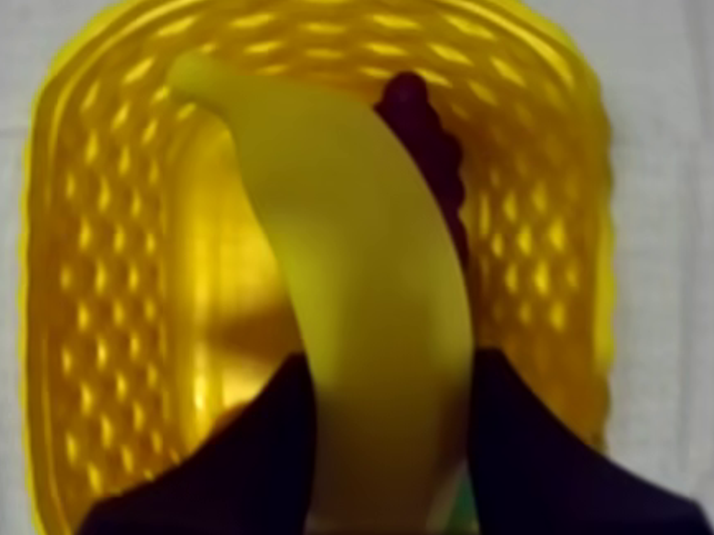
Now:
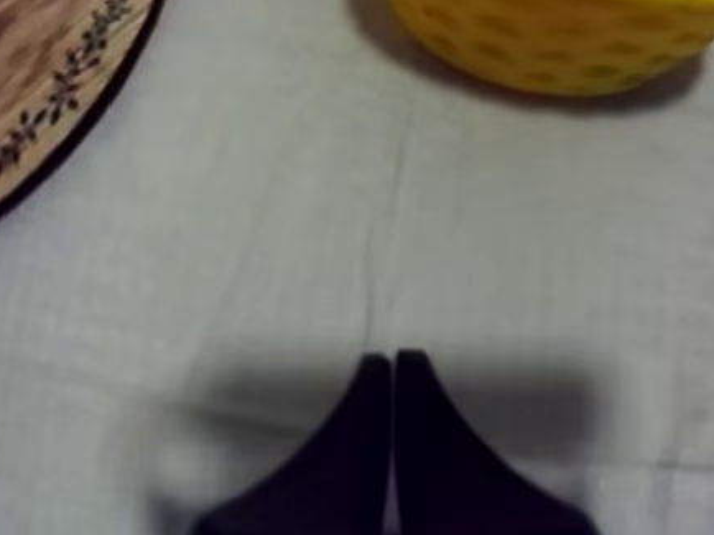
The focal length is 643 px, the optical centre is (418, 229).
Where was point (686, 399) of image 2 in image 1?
out of view
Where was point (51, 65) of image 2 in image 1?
out of view
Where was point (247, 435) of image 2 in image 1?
out of view
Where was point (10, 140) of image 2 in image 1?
out of view
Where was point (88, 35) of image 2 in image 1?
out of view
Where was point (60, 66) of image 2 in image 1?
out of view
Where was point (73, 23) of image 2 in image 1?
out of view
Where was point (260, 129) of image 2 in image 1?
out of view
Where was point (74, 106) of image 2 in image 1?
out of view
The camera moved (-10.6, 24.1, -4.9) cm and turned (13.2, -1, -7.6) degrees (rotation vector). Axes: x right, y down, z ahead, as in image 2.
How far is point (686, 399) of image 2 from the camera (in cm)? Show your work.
Match in image 1: out of view, so can't triangulate
Estimated depth ≈ 24.5 cm
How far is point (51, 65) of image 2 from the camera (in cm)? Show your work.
Match in image 1: out of view, so can't triangulate
Estimated depth ≈ 25.9 cm
